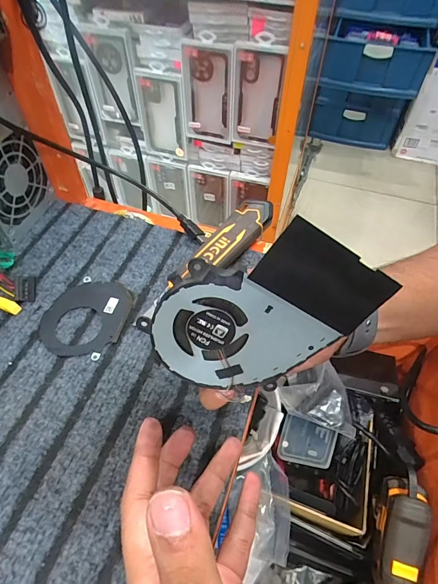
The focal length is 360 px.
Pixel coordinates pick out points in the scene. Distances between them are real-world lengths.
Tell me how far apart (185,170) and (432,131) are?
1477 mm

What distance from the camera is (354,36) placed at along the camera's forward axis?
1468 mm

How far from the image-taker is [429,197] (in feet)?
5.564

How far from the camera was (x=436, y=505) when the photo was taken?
1.016 feet

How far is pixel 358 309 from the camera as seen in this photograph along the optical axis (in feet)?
0.596

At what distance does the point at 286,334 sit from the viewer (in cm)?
19.2

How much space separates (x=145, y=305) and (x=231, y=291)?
17.7 centimetres

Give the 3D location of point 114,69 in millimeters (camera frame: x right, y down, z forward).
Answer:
(-221, -470, 776)

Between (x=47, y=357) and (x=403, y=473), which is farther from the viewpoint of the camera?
(x=403, y=473)

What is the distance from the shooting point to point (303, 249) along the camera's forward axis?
0.542 feet

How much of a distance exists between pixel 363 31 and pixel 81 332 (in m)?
1.692

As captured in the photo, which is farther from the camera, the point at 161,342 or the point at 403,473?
the point at 403,473

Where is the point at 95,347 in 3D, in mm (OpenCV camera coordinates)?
(-106, 48, 309)

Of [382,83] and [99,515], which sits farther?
[382,83]

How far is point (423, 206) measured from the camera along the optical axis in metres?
1.673

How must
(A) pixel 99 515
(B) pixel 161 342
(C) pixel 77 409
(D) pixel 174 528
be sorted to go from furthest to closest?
(C) pixel 77 409 → (A) pixel 99 515 → (B) pixel 161 342 → (D) pixel 174 528

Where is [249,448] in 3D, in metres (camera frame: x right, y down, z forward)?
(0.030, 0.151, 0.345)

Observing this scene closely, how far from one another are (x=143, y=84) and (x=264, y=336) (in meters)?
0.763

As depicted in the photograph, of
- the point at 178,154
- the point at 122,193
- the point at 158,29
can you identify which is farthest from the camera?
the point at 122,193

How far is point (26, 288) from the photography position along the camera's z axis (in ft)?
1.098

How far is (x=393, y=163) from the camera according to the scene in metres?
1.876

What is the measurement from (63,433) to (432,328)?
0.298 m

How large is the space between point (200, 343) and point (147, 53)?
745mm
